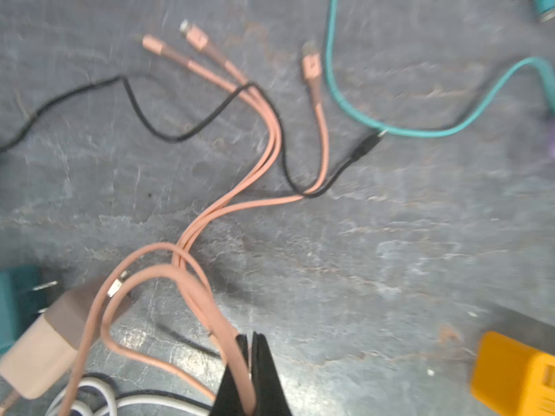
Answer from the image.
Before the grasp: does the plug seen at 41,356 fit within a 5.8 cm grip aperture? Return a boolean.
True
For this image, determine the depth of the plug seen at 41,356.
Maybe 114 mm.
